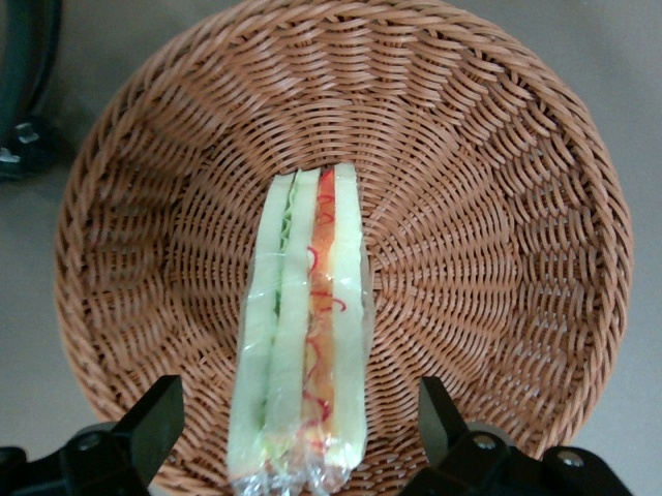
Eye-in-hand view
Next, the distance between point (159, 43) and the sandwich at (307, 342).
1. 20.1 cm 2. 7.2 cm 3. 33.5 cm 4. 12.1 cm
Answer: 1
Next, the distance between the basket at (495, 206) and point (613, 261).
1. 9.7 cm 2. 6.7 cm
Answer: 2
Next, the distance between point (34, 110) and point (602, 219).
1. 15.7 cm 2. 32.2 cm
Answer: 2
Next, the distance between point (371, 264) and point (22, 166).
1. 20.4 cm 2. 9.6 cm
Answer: 1
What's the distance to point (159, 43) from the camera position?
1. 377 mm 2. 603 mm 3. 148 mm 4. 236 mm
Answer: 4
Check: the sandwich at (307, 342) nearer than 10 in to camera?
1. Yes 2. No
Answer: 1
